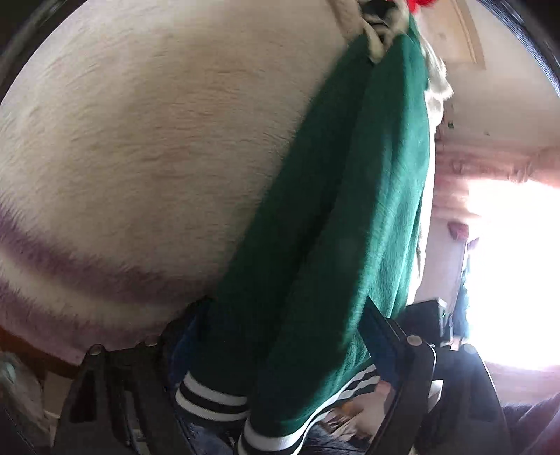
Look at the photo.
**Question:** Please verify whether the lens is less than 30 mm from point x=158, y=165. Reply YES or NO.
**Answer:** NO

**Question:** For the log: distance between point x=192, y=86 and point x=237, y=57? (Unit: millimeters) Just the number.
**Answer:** 30

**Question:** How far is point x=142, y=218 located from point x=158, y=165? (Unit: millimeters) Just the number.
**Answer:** 23

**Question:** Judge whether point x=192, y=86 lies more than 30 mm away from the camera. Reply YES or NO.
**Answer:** YES

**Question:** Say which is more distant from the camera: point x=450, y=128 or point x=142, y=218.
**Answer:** point x=450, y=128

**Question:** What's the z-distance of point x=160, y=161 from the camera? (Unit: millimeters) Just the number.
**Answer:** 74

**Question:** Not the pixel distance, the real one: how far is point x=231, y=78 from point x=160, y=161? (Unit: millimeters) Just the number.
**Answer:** 53

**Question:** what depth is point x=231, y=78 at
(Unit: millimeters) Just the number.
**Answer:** 81

